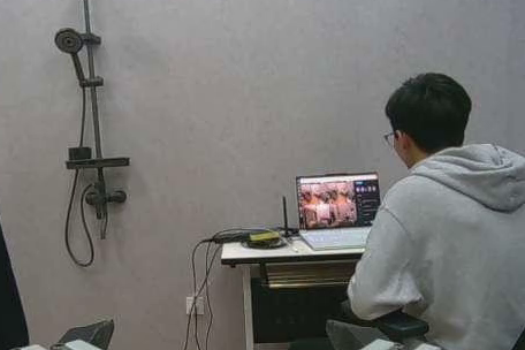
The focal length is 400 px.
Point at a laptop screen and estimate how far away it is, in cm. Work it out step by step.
Location: (337, 200)
Endpoints: (336, 174), (340, 227)
Span in the image = sqrt((340 - 336)^2 + (227 - 174)^2) = 53 px
Real span: about 21.9 cm
Depth = focal length * real span / span in the image = 400 * 21.9 / 53 = 165.3 cm
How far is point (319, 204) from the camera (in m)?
1.653
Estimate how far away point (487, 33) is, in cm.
174.6
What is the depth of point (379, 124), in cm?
179.2
